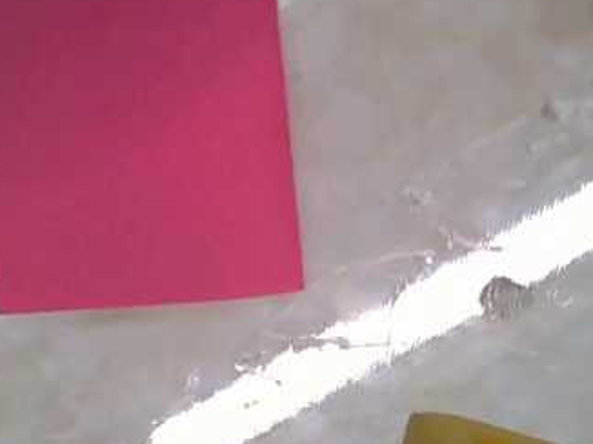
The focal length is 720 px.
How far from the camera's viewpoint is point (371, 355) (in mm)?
230

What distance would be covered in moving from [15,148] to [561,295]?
0.170m

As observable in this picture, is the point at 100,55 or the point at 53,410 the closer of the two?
the point at 100,55

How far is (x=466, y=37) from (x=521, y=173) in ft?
0.142

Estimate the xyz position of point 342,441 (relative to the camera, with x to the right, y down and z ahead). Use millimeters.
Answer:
(14, 70, 237)

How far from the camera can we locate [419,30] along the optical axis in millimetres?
206

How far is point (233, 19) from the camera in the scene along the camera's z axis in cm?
19.9

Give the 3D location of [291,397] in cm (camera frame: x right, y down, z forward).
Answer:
(-0.2, 5.5, 23.2)

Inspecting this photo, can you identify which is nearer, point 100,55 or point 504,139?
point 100,55

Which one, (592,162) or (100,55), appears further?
(592,162)

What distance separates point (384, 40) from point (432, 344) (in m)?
0.094

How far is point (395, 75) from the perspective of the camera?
20.9 centimetres

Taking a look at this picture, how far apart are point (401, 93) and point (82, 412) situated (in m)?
0.139

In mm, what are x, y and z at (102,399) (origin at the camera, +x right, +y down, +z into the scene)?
(-62, 57, 225)

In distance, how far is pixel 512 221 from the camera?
0.735ft

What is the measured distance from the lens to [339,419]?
23.5 centimetres

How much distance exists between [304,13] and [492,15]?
52 millimetres

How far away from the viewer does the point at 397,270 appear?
224 mm

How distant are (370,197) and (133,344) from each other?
8.5cm

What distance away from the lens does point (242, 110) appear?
20.6 centimetres

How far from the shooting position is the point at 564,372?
9.40 inches
